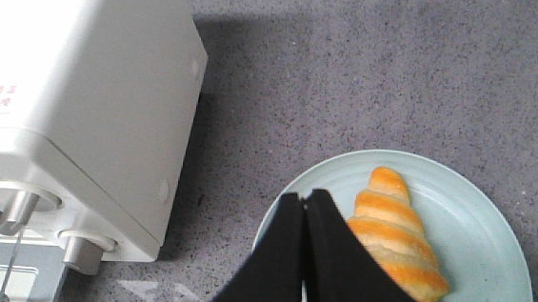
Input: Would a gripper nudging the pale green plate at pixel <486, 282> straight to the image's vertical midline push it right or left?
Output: left
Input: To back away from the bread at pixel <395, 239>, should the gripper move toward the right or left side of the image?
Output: left
